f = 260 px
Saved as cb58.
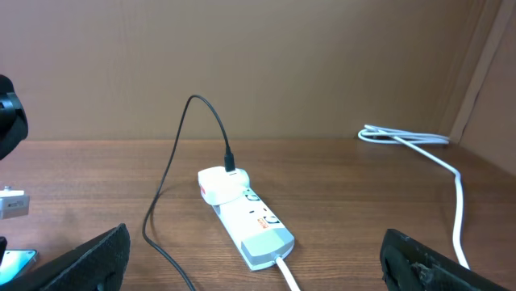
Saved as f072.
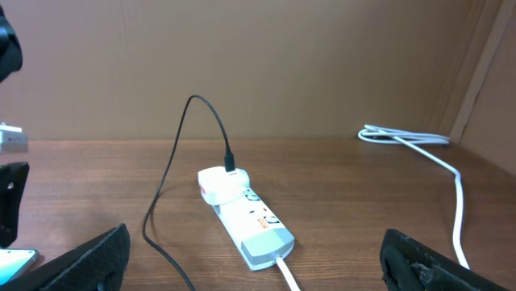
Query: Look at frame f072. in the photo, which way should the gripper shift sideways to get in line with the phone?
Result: Left.
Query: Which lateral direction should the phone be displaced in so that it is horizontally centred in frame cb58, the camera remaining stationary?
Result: Right.
